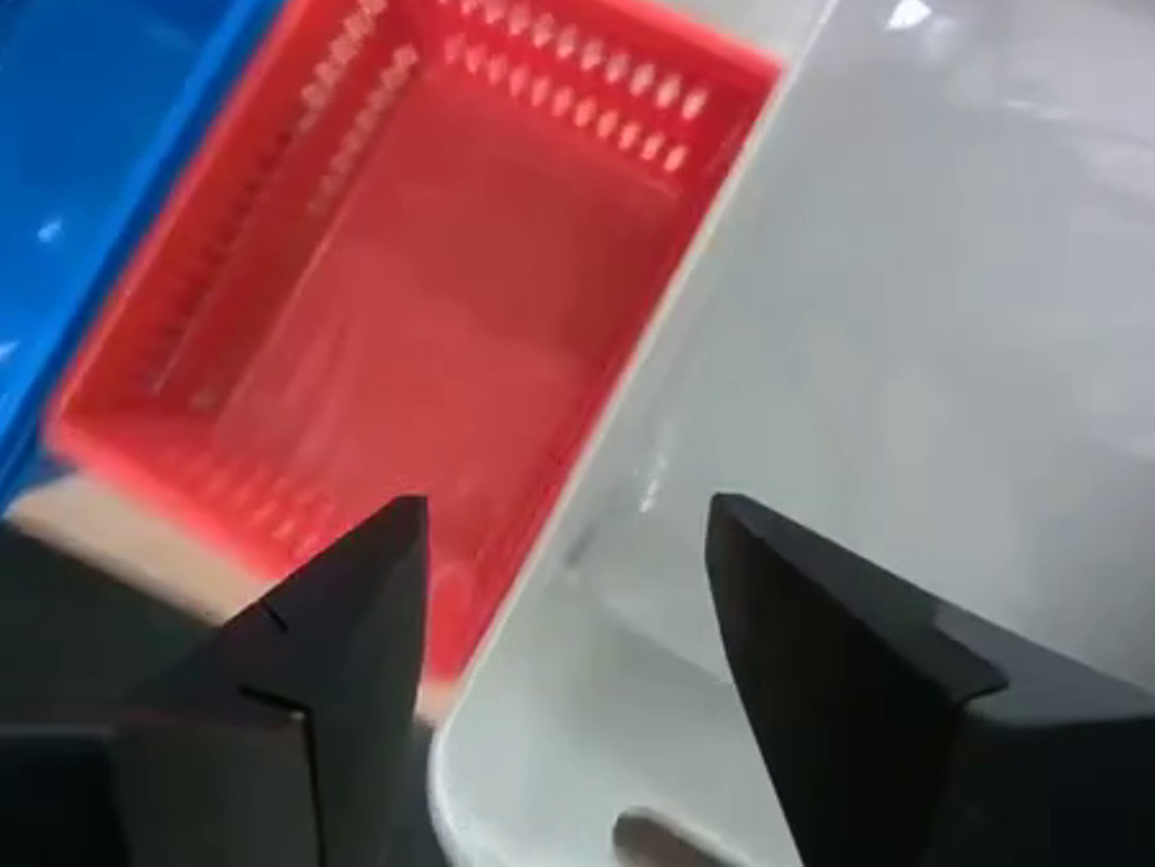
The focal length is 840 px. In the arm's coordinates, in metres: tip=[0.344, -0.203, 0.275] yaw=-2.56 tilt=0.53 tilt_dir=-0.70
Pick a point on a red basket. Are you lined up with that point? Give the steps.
Red basket: pixel (374, 322)
Spot straight below the gripper: (628, 531)
Gap right in the image ≈ -0.086 m
Gap up in the image ≈ 0.072 m
Image right, in the arm's axes = (cos(yaw), sin(yaw)) = (cos(-2.56), sin(-2.56)) = (-0.836, -0.549)
Image up, in the arm's axes = (-sin(yaw), cos(yaw)) = (0.549, -0.836)
Move = gap right × image right + gap up × image up = -0.086 × (-0.836, -0.549) + 0.072 × (0.549, -0.836) = (0.111, -0.013) m
Goal = tip + move = (0.344, -0.203) + (0.111, -0.013) = (0.455, -0.216) m
Distance to move = √(0.111² + (-0.013)²) = 0.112 m
Lined up (within 0.02 m)? 0.112 ≥ 0.02, so no
